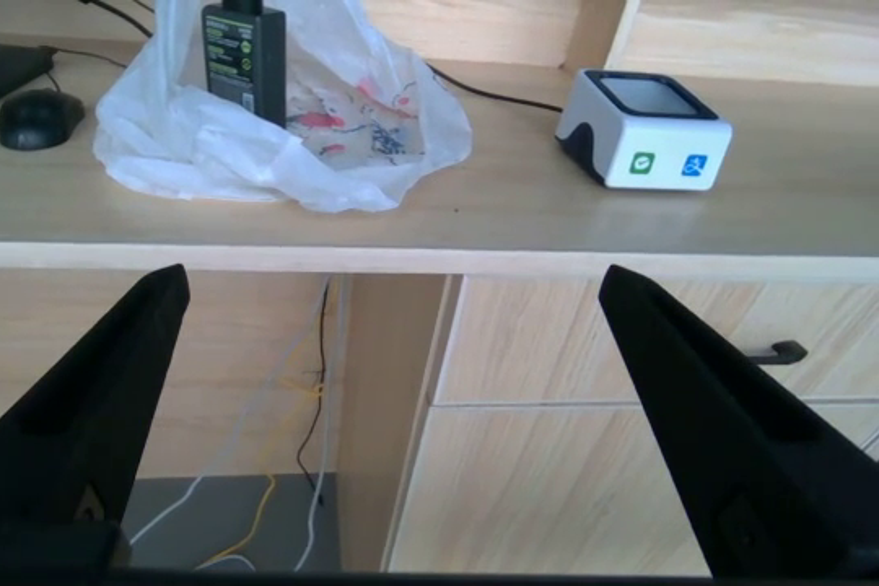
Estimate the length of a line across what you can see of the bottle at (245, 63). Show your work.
Real size ~ 6.7 cm
Opposite edges: (205, 63), (285, 63)
Size in pixels = 285 - 205 = 80 px
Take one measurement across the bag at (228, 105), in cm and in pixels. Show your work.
Real size ~ 30.1 cm
Opposite edges: (98, 105), (459, 105)
Size in pixels = 459 - 98 = 361 px
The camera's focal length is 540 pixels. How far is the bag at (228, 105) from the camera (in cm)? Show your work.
Distance from the camera = focal length * real size / size in pixels = 540 * 30.1 / 361 = 45.0 cm
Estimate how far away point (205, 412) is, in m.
1.11
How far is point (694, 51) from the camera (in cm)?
77.2
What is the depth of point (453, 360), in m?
0.41
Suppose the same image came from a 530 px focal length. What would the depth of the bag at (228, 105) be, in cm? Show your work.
Distance from the camera = focal length * real size / size in pixels = 530 * 30.1 / 361 = 44.2 cm
